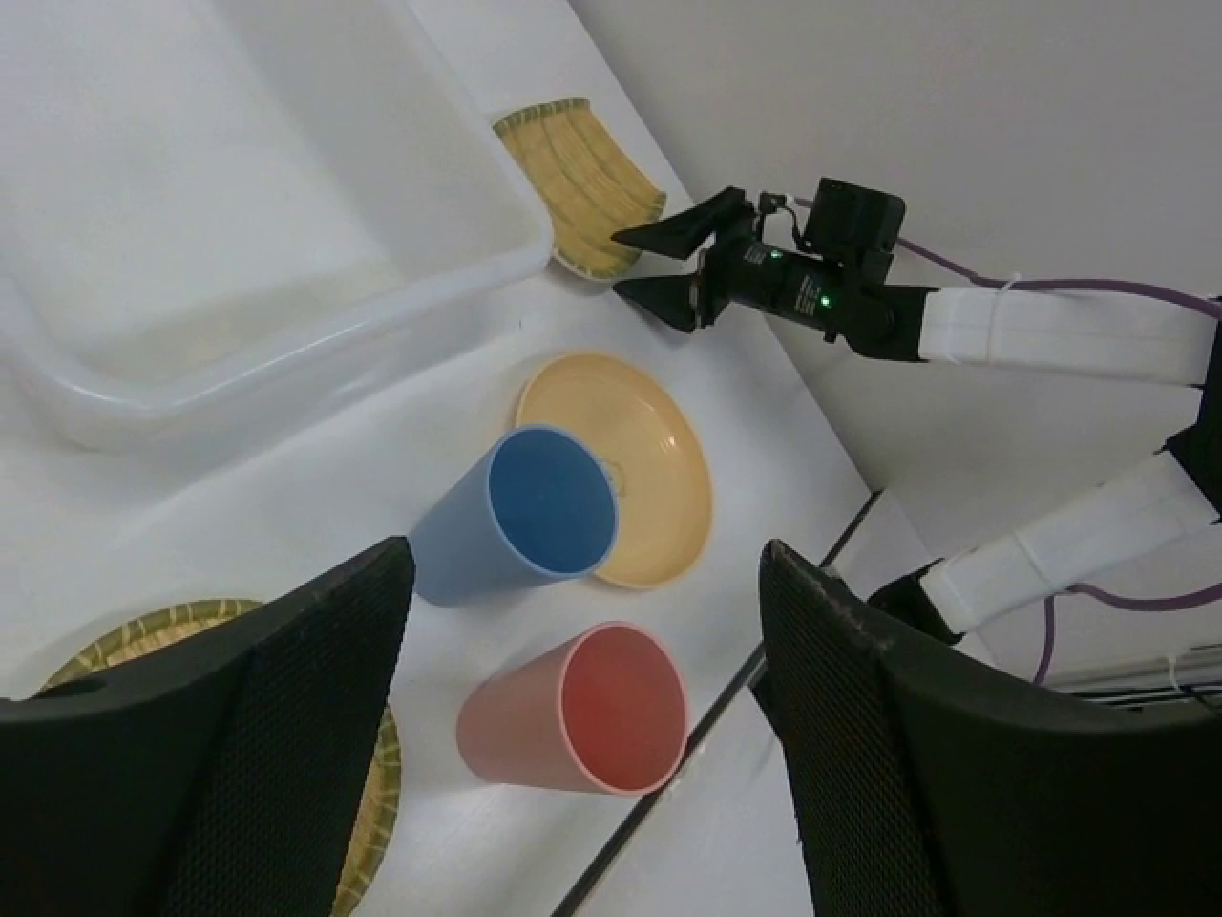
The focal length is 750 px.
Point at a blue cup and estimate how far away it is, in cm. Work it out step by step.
Location: (527, 520)
Opposite edges: (412, 533), (611, 488)
Span in pixels = √((611 - 412)² + (533 - 488)²) = 204 px
Physical span ≈ 12.6 cm
Depth = focal length × physical span / span in pixels = 750 × 12.6 / 204 = 46.3 cm
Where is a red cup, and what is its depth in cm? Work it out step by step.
Location: (592, 717)
Opposite edges: (471, 695), (686, 715)
Span in pixels = √((686 - 471)² + (715 - 695)²) = 216 px
Physical span ≈ 12.9 cm
Depth = focal length × physical span / span in pixels = 750 × 12.9 / 216 = 44.8 cm
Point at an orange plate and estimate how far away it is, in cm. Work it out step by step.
Location: (596, 396)
Opposite edges: (567, 355), (680, 572)
Span in pixels = √((680 - 567)² + (572 - 355)²) = 245 px
Physical span ≈ 19.9 cm
Depth = focal length × physical span / span in pixels = 750 × 19.9 / 245 = 60.9 cm
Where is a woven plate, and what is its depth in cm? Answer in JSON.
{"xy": [596, 191], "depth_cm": 72.4}
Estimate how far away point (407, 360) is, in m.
0.531
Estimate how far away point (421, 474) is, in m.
0.504
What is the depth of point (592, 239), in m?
0.686
